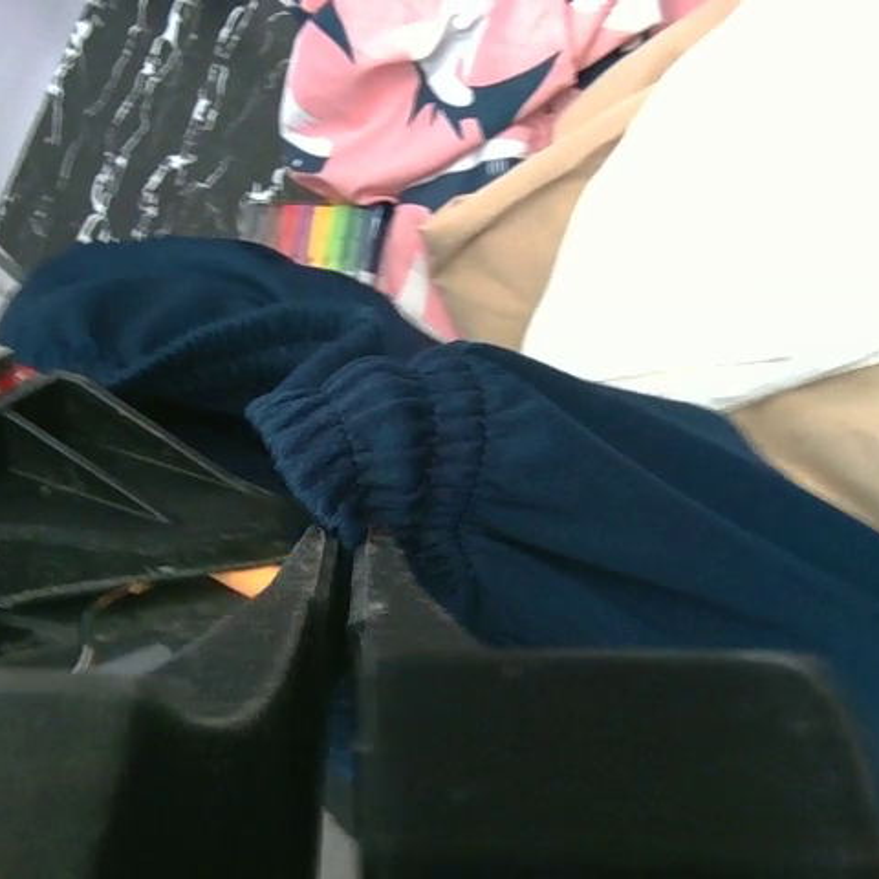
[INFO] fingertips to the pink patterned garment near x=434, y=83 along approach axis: 33 cm.
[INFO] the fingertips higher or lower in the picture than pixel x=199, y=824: Higher.
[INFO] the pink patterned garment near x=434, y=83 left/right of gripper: Right.
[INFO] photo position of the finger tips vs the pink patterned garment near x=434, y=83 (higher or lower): Lower.
